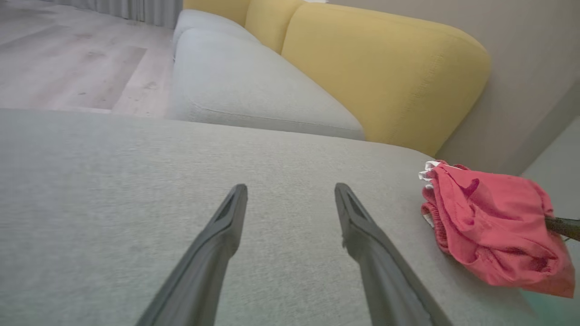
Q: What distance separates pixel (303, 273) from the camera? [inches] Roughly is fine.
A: It's 7 in away.
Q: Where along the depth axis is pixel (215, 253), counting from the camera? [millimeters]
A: 71 mm, roughly.
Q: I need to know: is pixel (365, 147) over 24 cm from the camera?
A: yes
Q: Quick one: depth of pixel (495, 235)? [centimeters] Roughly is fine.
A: Maybe 22 cm.
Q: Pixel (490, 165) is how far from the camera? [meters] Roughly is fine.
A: Pixel (490, 165) sits about 0.72 m away.
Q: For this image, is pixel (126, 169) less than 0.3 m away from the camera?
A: yes
